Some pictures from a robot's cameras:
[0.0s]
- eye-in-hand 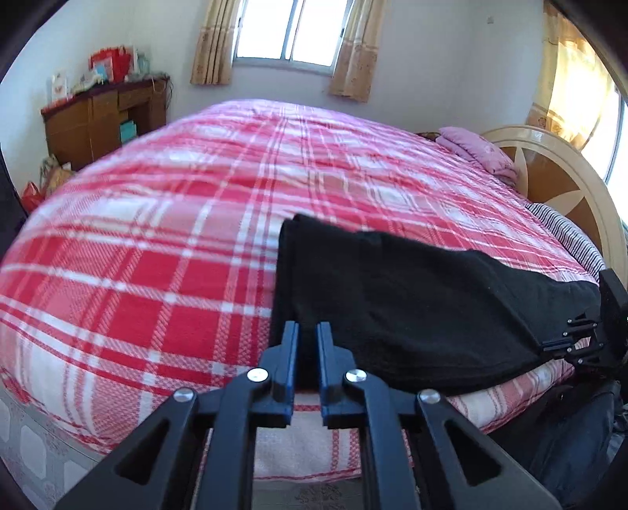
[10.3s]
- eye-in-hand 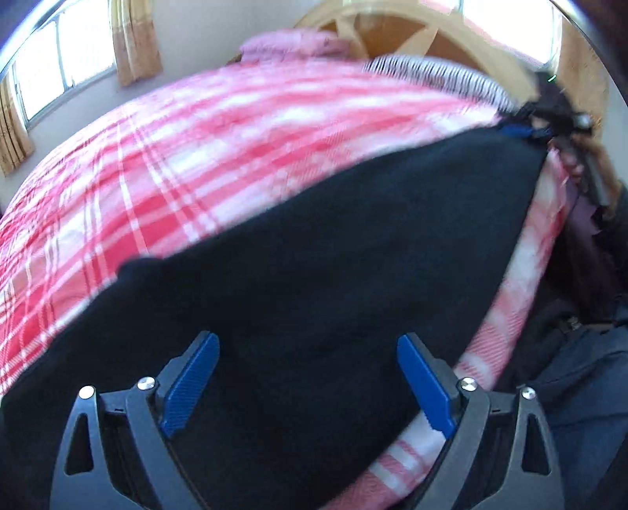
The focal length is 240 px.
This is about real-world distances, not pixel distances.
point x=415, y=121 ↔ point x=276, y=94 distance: 27.8 cm
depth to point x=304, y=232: 15.2 cm
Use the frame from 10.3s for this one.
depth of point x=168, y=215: 17.1 cm
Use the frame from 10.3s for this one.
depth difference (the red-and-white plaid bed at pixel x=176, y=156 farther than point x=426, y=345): 12.1 cm
